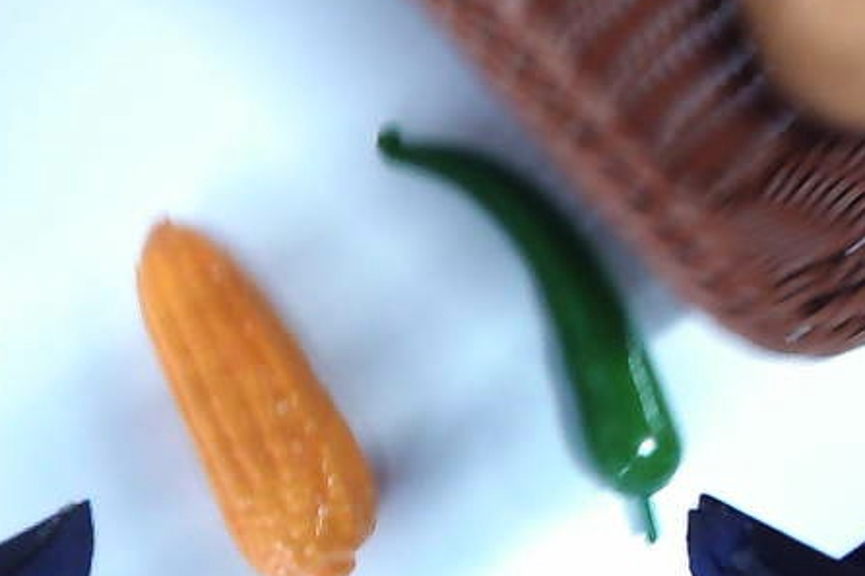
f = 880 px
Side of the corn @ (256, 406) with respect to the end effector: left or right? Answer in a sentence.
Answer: Aligning the TCP with the corn @ (256, 406) requires a shift to the left.
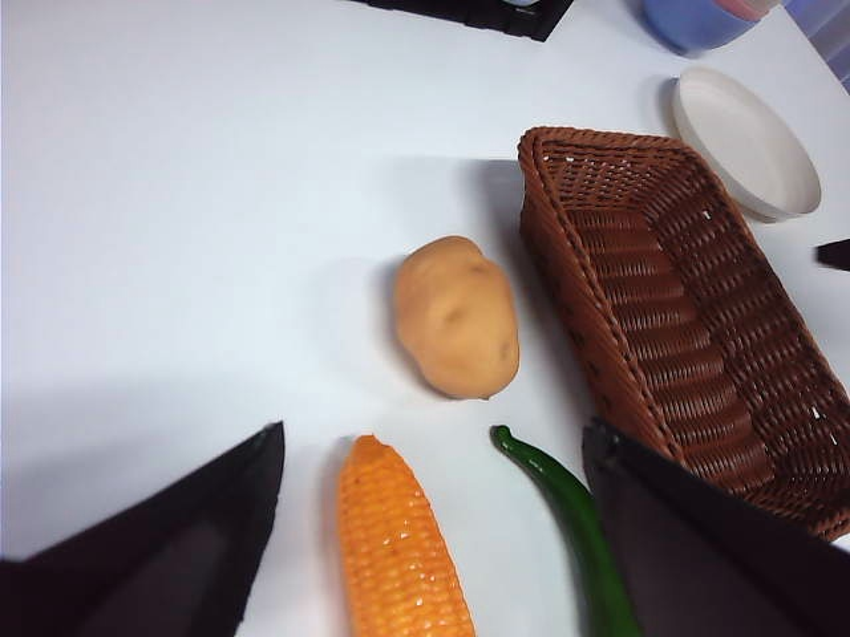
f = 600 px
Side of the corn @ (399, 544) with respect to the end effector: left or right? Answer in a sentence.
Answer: Aligning the TCP with the corn @ (399, 544) requires a shift to the left.
